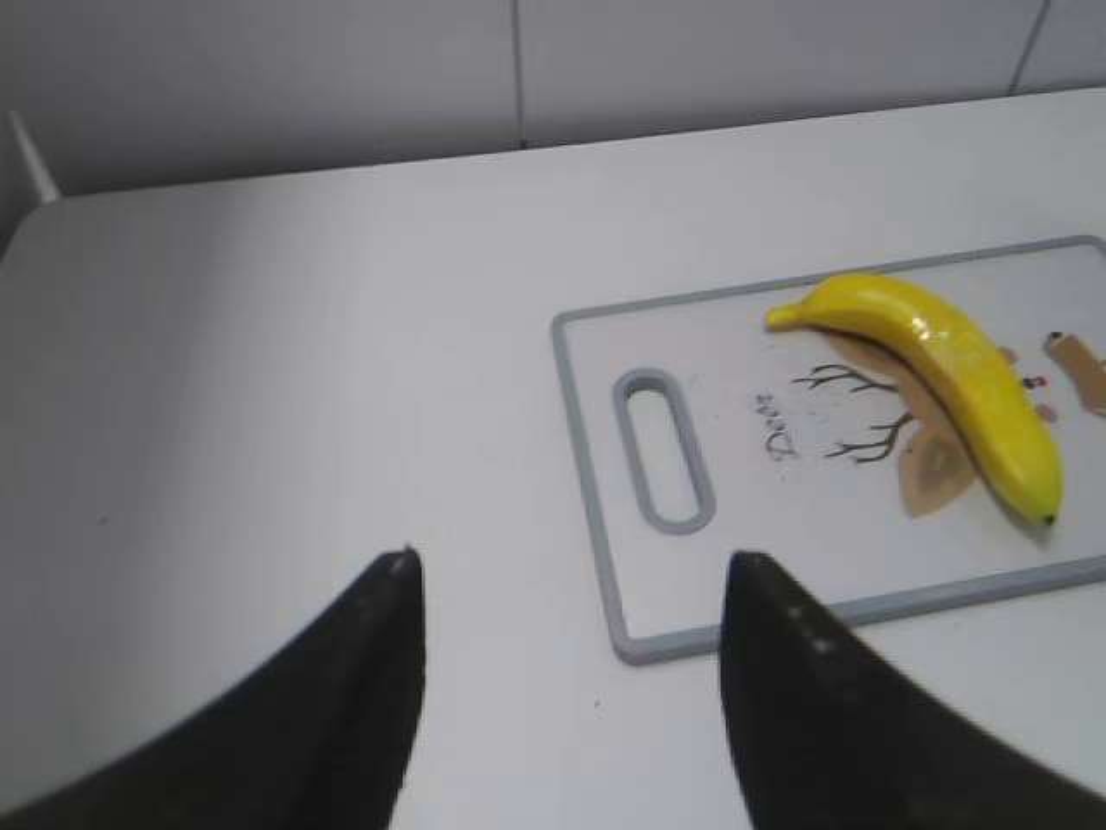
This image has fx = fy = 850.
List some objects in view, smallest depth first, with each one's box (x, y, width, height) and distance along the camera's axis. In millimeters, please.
1. white cutting board: [553, 237, 553, 425], 428 mm
2. yellow banana: [766, 273, 297, 251], 440 mm

